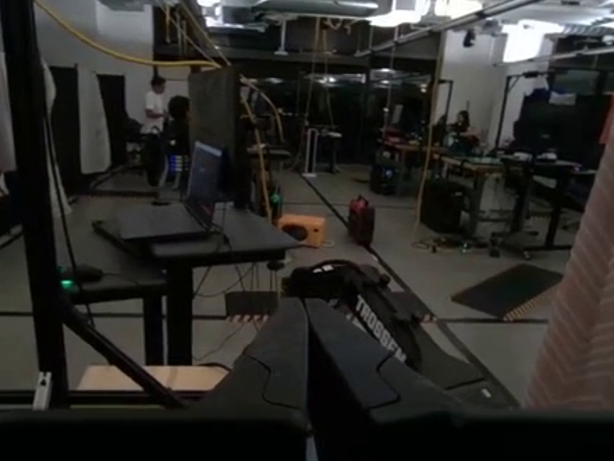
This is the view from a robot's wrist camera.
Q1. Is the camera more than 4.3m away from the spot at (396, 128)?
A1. Yes.

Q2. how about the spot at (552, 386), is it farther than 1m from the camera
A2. Yes.

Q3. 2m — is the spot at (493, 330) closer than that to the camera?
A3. No.

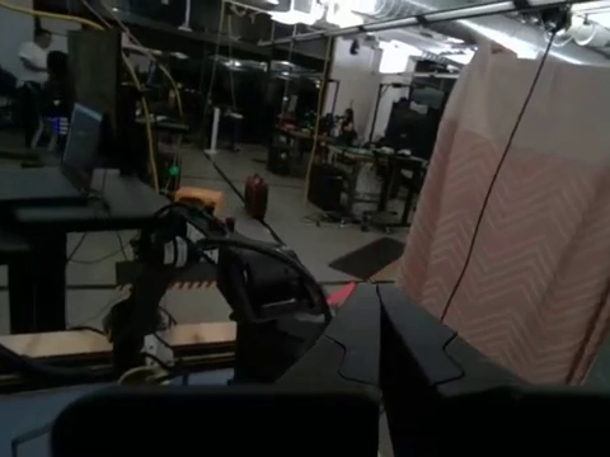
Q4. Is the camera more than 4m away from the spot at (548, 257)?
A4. No.

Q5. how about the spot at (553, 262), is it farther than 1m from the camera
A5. Yes.

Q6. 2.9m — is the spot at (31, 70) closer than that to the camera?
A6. No.

